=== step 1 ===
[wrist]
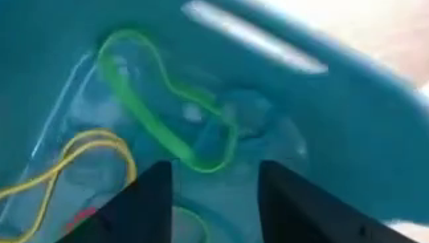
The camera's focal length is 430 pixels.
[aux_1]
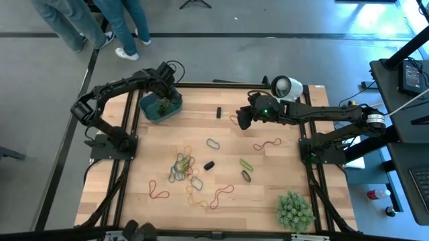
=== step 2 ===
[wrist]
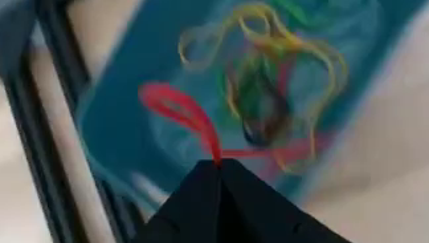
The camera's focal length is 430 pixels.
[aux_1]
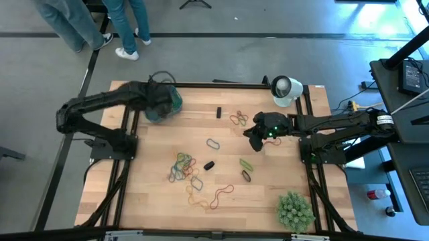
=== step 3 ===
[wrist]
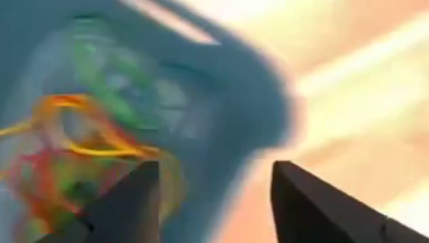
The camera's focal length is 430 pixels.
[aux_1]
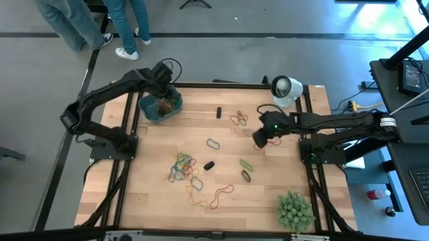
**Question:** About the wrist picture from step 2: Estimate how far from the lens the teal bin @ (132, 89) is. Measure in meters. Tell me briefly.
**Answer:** 0.301 m, roughly.

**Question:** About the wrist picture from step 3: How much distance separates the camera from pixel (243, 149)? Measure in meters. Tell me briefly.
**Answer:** 0.221 m or so.

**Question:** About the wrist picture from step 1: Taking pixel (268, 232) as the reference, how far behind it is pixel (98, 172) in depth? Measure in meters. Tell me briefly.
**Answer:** Pixel (98, 172) sits 0.088 m further back.

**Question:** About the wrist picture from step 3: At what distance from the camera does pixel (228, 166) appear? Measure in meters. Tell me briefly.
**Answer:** Maybe 0.230 m.

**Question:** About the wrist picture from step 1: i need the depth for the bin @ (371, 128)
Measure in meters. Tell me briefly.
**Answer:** 0.147 m.

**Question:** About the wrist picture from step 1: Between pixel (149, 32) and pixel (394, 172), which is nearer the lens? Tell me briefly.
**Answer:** Should be pixel (394, 172).

